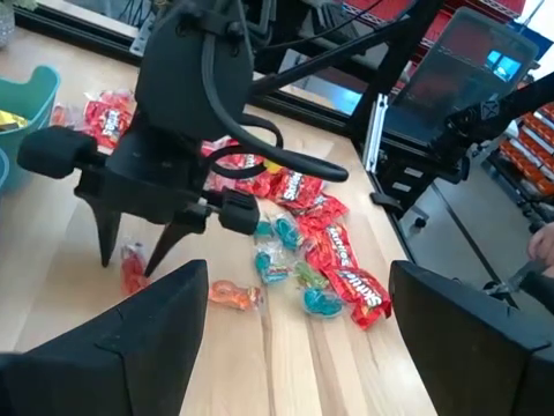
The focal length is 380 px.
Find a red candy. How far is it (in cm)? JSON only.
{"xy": [356, 284], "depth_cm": 41.2}
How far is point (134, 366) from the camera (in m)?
0.06
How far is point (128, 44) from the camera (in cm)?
65.7
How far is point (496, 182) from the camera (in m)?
3.46
